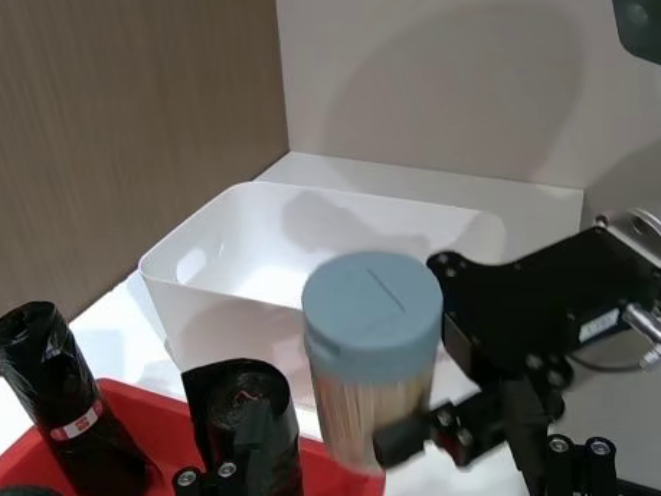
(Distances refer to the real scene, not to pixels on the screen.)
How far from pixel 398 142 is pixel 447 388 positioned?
1.708 ft

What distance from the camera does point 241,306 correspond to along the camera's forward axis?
452 millimetres

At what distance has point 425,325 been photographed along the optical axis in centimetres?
19.7

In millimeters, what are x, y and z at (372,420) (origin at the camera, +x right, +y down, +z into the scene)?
(16, 64, 215)

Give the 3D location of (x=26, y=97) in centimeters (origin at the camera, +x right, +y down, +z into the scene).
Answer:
(-27.8, -13.8, 52.9)

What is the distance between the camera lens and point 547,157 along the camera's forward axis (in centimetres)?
78.5

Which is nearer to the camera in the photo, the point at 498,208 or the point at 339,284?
the point at 339,284

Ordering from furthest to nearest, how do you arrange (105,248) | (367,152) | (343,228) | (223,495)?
(367,152), (105,248), (343,228), (223,495)

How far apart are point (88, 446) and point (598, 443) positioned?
33.3 centimetres

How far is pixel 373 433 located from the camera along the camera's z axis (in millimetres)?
219

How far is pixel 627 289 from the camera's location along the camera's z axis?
23.9cm

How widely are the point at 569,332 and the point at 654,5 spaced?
0.129 metres

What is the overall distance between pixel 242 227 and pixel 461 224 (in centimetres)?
23.9

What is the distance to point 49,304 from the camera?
0.372m

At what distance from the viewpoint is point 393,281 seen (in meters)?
0.215

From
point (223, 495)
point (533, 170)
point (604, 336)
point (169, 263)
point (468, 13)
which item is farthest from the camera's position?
point (533, 170)

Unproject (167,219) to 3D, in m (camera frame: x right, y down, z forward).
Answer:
(-0.208, -0.037, 0.742)

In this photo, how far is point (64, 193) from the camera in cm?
58.9

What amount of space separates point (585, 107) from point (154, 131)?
55.5cm

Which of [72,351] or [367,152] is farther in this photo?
[367,152]

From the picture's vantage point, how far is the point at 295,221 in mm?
630

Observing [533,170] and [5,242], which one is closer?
[5,242]

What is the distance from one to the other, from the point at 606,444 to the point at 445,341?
105 millimetres
